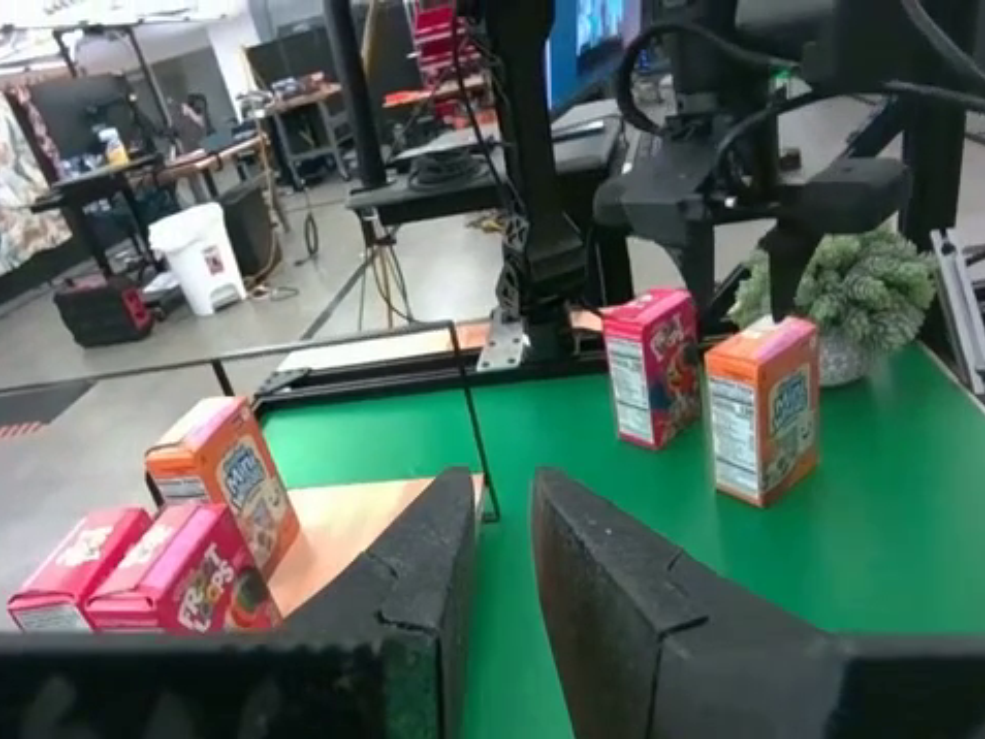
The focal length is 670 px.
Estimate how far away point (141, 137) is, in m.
4.368
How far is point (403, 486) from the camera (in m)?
0.554
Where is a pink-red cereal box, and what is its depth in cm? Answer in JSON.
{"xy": [649, 329], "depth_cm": 54.4}
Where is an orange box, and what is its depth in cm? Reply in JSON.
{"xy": [763, 372], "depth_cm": 44.8}
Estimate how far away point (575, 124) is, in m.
1.295
